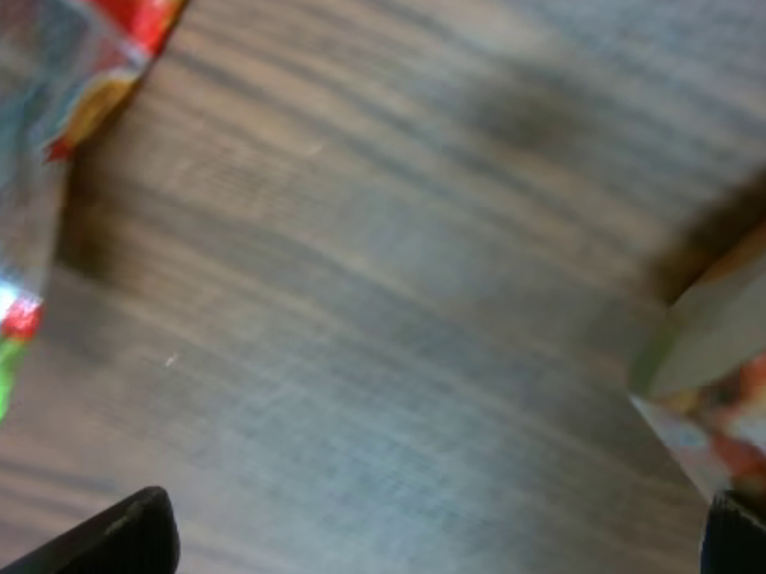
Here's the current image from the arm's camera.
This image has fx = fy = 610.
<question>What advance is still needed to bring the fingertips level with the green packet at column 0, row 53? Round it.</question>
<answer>The green packet at column 0, row 53 is 5 centimeters ahead.</answer>
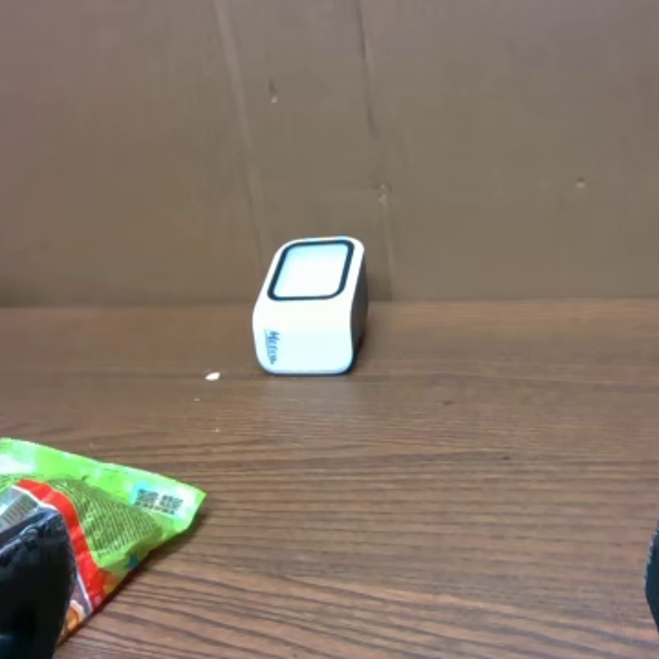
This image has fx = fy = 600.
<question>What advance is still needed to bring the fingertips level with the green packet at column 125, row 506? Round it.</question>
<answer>The green packet at column 125, row 506 is 21 centimeters ahead.</answer>
